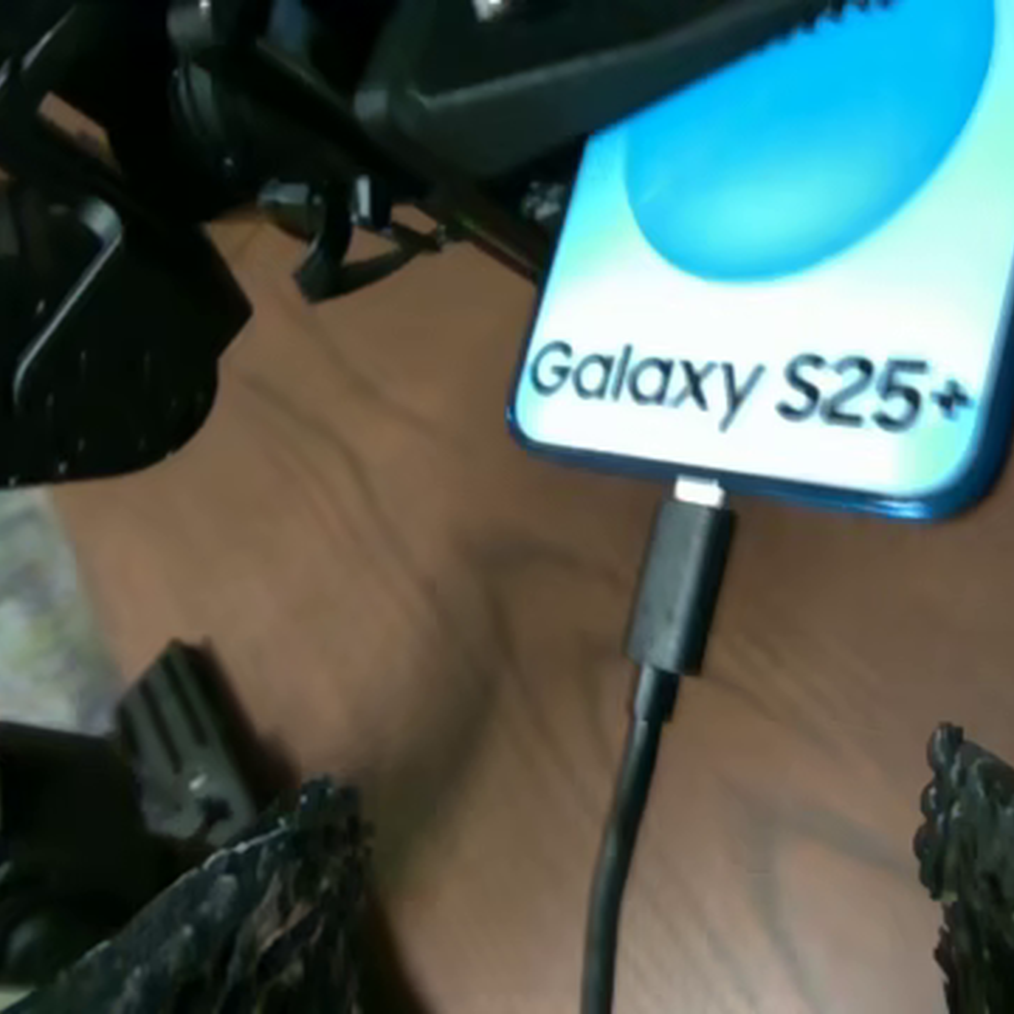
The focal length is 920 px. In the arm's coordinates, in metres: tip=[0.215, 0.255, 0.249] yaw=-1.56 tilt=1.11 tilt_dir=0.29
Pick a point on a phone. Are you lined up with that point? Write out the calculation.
Phone: pixel (790, 308)
Where the gripper would land if lowered vertically: below the image
Gap right in the image ~ 0.028 m
Gap up in the image ~ 0.062 m
Image right, in the arm's axes = (cos(yaw), sin(yaw)) = (cos(-1.56), sin(-1.56)) = (0.011, -1.000)
Image up, in the arm's axes = (-sin(yaw), cos(yaw)) = (1.000, 0.011)
Move = gap right * image right + gap up * image up = 0.028 * (0.011, -1.000) + 0.062 * (1.000, 0.011) = (0.062, -0.027) m
Goal = tip + move = (0.215, 0.255) + (0.062, -0.027) = (0.277, 0.228) m
Length of the move = sqrt(0.062**2 + (-0.027)**2) = 0.068 m
Lined up (within 0.02 m)? 0.068 >= 0.02, so no
